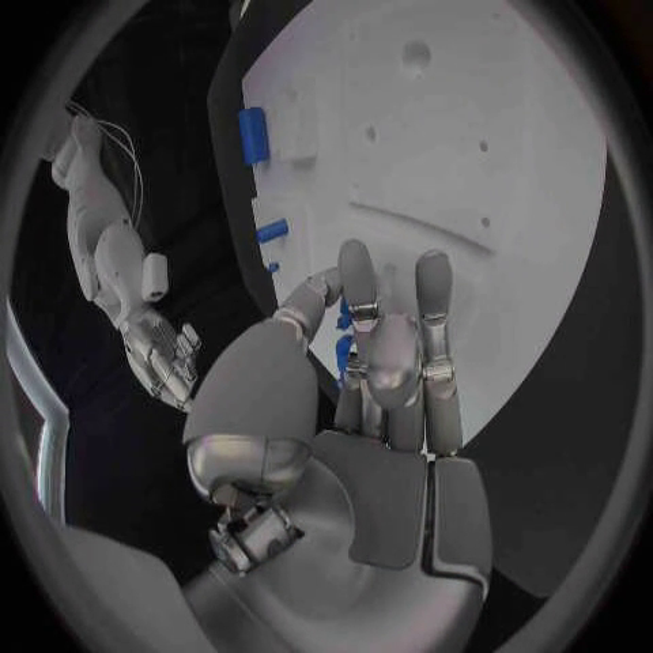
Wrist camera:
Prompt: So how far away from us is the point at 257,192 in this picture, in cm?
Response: approx. 23.8 cm

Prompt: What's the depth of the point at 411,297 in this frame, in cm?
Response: approx. 12.0 cm

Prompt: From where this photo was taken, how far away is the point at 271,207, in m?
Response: approx. 0.214 m

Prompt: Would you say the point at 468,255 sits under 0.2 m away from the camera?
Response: yep

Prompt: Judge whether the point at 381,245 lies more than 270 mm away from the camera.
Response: nope

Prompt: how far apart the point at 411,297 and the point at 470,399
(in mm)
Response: approx. 77 mm

